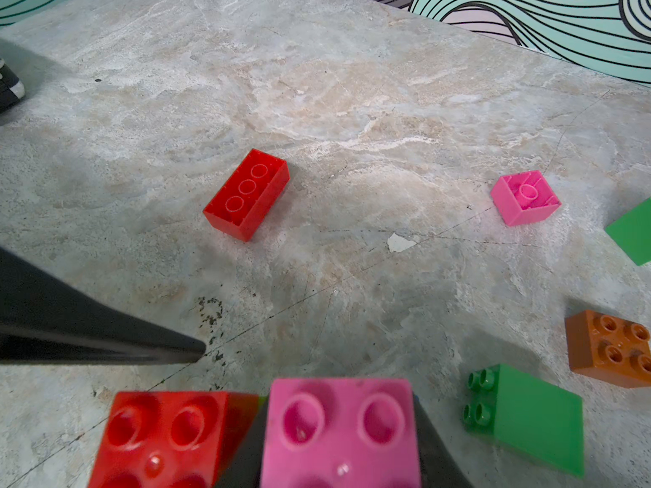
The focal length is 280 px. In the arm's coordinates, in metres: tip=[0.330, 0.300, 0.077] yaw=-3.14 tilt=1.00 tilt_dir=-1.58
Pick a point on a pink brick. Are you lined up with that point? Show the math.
Pink brick: pixel (340, 430)
Spot straight below the gripper: (336, 394)
Error right in the picture ~ 0.000 m
Error up in the picture ~ -0.007 m
Picture right, in the arm's axes = (cos(yaw), sin(yaw)) = (cos(-3.14), sin(-3.14)) = (-1.000, -0.002)
Picture up, in the arm's axes = (-sin(yaw), cos(yaw)) = (0.002, -1.000)
Move = error right * picture right + error up * picture up = 0.000 * (-1.000, -0.002) + (-0.007) * (0.002, -1.000) = (0.000, 0.007) m
Target = tip + move = (0.330, 0.300) + (0.000, 0.007) = (0.330, 0.307) m
Distance to move = sqrt(0.000**2 + 0.007**2) = 0.007 m
Lined up (within 0.02 m)? 0.007 < 0.02, so yes
